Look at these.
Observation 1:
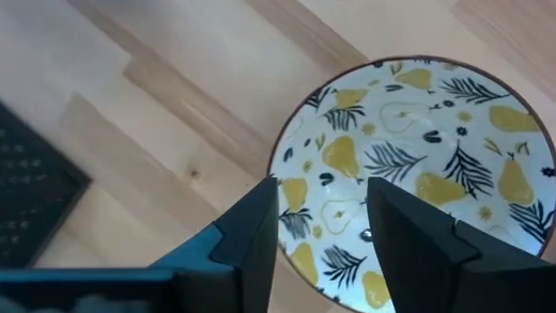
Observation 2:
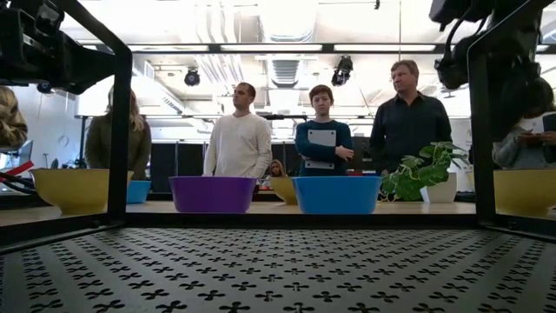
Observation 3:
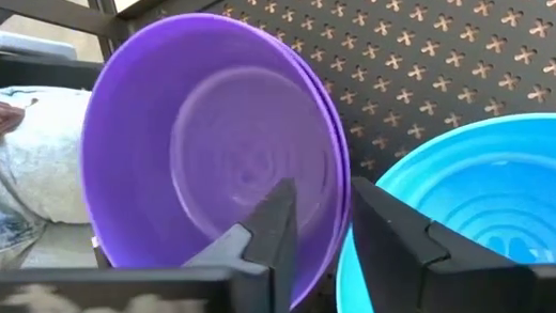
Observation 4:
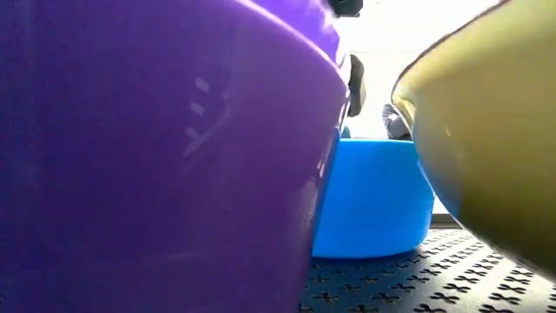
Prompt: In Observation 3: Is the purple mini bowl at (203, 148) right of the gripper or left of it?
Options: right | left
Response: left

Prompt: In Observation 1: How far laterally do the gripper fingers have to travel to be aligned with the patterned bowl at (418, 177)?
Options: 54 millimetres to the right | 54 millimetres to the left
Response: 54 millimetres to the right

